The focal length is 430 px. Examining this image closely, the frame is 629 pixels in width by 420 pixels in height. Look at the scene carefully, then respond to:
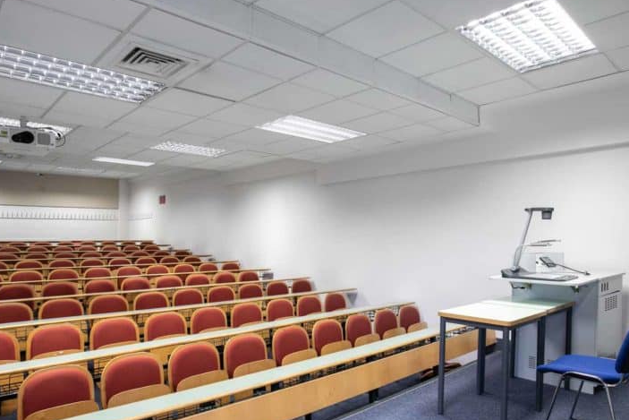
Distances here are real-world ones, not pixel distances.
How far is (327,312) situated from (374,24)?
132 inches

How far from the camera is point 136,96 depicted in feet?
15.0

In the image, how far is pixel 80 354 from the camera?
3.10 metres

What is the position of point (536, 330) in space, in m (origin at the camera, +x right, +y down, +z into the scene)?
(2.12, 1.17, 4.42)

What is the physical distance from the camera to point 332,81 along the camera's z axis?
3.98 m

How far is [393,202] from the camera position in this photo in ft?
24.0

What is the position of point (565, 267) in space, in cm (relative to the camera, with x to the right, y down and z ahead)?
(259, 60, 481)

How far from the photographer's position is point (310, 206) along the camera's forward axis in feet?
28.7

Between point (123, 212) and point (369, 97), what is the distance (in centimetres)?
1199

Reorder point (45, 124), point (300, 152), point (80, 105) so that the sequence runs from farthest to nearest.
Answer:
point (300, 152) > point (45, 124) > point (80, 105)

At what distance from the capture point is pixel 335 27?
11.0 feet

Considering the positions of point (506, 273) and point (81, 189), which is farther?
point (81, 189)

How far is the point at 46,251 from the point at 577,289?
1024 cm

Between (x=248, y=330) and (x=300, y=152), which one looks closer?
(x=248, y=330)

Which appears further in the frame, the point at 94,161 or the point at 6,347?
the point at 94,161

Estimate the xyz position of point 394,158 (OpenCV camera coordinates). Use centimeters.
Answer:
(124, -83, 713)

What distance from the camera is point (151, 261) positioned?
30.1ft

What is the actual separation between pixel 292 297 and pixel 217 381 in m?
3.31

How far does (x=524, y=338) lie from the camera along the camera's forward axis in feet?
14.9

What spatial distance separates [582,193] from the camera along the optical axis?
5382 millimetres

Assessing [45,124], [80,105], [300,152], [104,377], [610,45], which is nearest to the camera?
[104,377]

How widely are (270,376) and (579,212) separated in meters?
4.28

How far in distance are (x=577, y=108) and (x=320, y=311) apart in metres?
3.95
